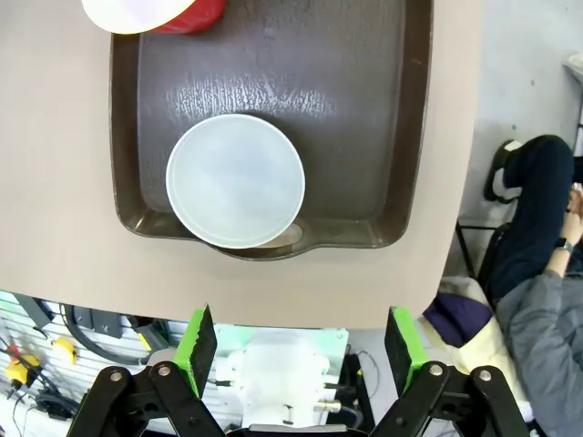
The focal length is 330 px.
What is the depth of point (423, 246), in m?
0.346
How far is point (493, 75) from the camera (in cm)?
108.7
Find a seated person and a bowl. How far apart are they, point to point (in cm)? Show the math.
Seated person: at (537, 264), depth ≈ 75.0 cm
Bowl: at (235, 180), depth ≈ 30.0 cm
Gap in the image plane ≈ 76.4 cm
Depth gap = 75.0 - 30.0 = 45.0 cm
Straight-line distance = √(gap in the image plane² + depth gap²) = √(76.4² + 45.0²) = 88.7 cm
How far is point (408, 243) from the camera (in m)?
0.344
